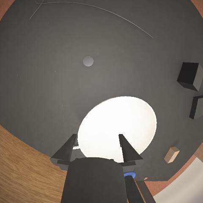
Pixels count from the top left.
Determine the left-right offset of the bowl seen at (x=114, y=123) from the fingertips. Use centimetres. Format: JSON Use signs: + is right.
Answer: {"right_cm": 4.0}
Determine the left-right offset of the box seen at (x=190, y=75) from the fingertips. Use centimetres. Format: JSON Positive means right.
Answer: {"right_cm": 27.5}
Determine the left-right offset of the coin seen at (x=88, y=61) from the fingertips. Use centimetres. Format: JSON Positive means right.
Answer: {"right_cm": -2.5}
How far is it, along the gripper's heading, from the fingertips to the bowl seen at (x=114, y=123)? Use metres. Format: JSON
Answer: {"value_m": 0.113}
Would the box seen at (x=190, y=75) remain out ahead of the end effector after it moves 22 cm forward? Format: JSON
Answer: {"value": false}
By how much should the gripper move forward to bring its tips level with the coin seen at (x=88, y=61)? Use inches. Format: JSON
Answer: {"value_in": 5.0}
